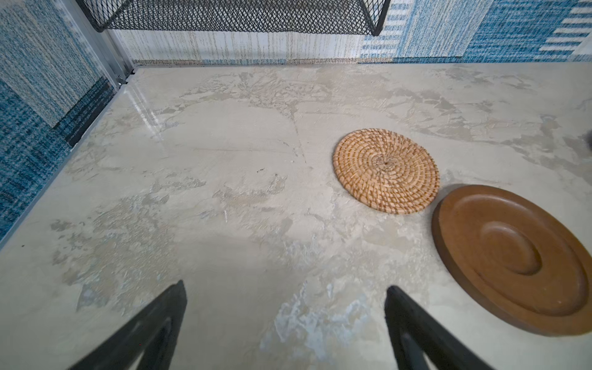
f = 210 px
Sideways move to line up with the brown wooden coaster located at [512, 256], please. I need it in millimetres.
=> 181 mm right
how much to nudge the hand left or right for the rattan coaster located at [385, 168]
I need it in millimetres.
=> 109 mm right
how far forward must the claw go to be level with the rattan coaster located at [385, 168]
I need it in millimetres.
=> around 136 mm
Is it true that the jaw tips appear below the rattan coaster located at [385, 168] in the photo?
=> yes
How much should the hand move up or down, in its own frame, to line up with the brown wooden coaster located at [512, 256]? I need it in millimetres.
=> 36 mm down
